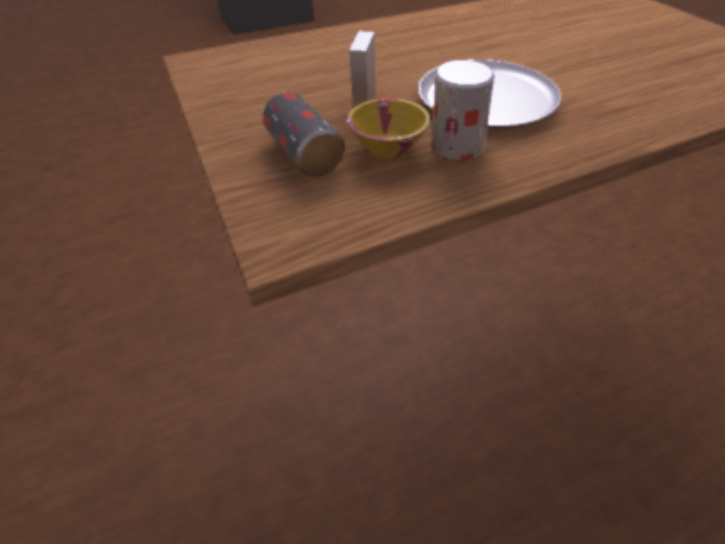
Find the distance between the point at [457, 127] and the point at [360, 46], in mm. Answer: 196
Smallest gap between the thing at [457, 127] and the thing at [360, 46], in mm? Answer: 120
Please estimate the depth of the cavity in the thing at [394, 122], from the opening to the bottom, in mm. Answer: 40
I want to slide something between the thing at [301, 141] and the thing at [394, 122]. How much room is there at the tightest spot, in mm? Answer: 18
